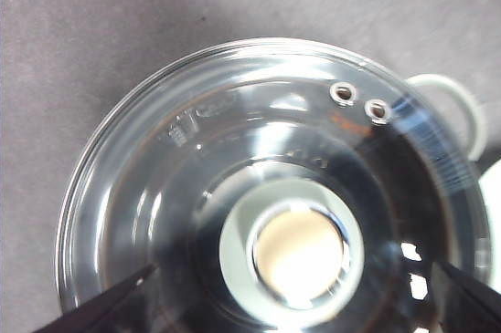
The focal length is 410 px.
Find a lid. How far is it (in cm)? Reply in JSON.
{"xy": [293, 190], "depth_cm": 19.7}
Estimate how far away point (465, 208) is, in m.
0.259
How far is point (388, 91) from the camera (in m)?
0.245
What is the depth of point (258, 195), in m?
0.202
